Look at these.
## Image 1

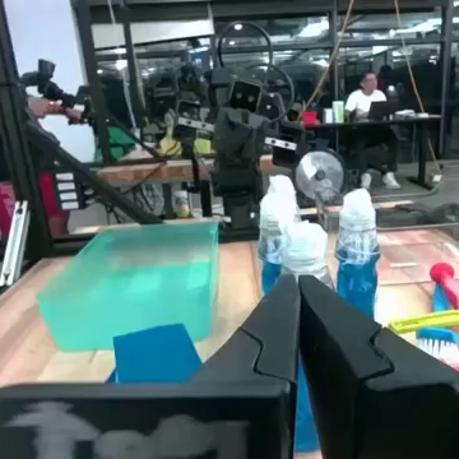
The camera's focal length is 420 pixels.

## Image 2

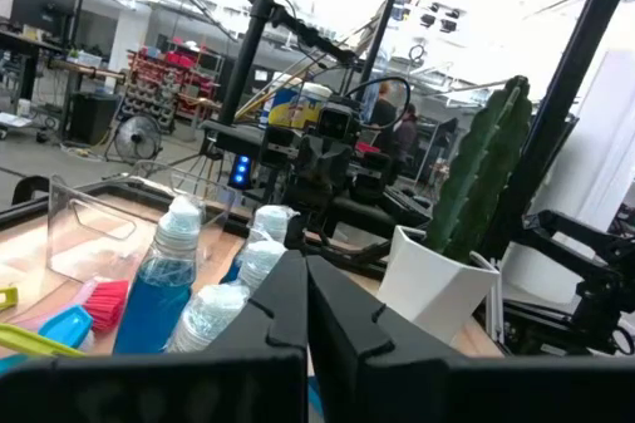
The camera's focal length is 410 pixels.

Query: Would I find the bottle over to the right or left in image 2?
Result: Left
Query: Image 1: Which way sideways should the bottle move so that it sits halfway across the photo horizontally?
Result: Left
